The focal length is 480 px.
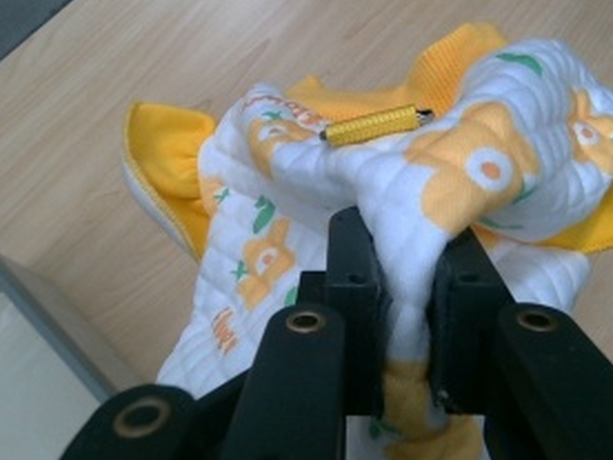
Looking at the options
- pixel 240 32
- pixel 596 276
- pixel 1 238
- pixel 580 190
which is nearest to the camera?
pixel 580 190

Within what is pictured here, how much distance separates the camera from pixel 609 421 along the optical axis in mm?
50

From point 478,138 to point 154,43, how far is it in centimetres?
38.7

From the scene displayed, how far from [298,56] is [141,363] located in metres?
0.252

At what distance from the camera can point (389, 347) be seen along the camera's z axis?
0.285ft

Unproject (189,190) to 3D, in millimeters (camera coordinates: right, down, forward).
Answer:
(-46, -16, 198)

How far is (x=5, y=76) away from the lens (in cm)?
42.6

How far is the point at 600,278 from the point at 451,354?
258 millimetres

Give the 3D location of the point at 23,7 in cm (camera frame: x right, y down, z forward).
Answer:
(-74.6, -58.9, 131.4)

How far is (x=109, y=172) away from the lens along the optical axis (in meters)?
0.373

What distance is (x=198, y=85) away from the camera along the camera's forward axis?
1.274ft

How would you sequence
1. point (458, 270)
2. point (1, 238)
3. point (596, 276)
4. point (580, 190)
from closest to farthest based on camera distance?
1. point (458, 270)
2. point (580, 190)
3. point (596, 276)
4. point (1, 238)

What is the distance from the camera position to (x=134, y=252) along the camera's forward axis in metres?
0.344

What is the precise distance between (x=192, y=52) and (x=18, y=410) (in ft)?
0.937

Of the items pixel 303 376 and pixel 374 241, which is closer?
pixel 303 376

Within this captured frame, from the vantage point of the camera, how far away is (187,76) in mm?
393

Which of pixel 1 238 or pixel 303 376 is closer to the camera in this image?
pixel 303 376

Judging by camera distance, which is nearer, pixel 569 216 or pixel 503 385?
pixel 503 385

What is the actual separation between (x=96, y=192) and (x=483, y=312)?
34.7cm

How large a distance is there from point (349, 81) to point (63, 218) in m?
0.235

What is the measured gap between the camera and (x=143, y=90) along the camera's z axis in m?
0.396

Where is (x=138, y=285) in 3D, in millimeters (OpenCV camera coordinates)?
(-112, 37, 335)

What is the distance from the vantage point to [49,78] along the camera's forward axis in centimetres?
41.8
